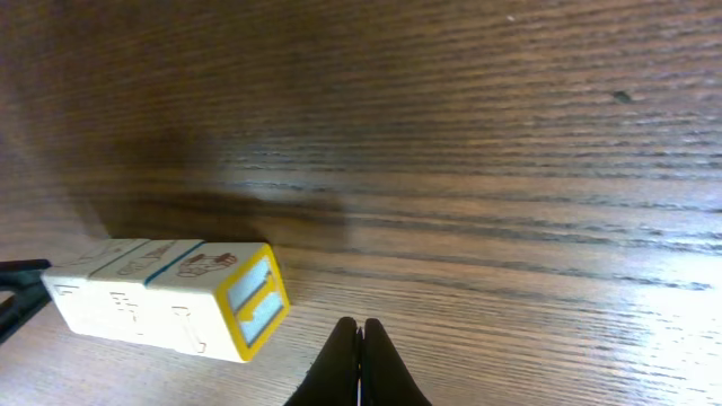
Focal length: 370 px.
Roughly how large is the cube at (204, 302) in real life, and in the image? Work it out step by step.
Actual size ≈ 4.5 cm
Opposite edges: (152, 302), (288, 302)
Size in the image = 288 - 152 = 136 px
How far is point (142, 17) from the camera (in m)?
0.12
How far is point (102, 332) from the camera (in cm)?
14.1
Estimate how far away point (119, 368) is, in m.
0.22
